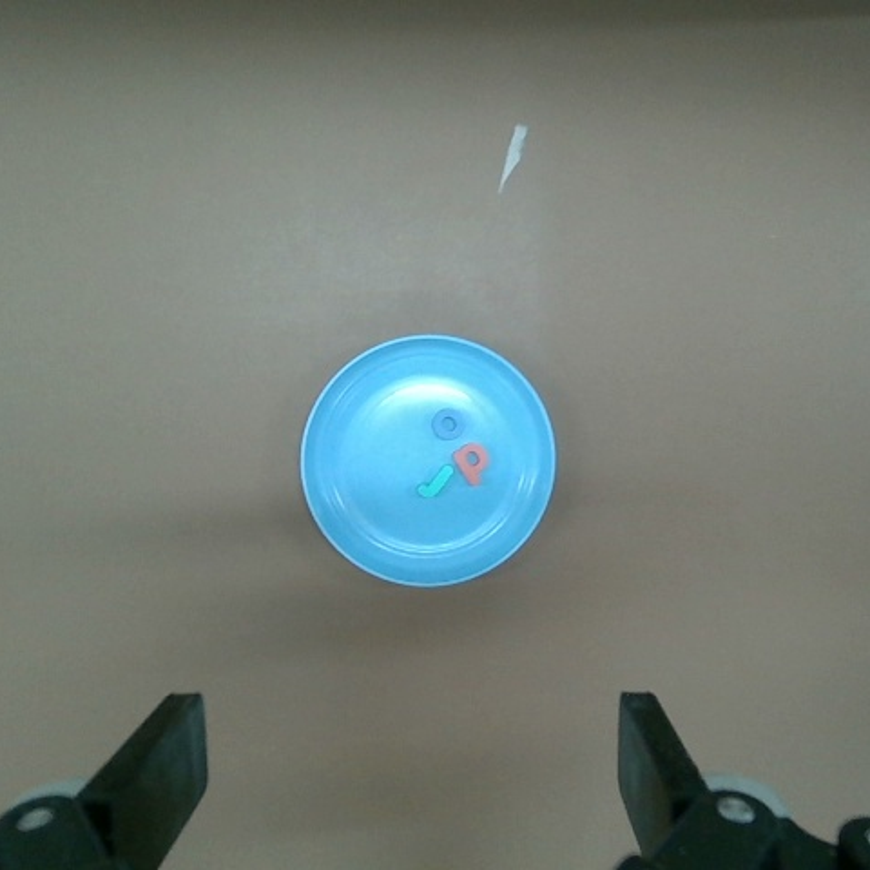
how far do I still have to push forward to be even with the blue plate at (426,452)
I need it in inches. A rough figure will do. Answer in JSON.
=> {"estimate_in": 16}
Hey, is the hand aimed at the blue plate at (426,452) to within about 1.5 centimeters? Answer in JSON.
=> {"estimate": false}
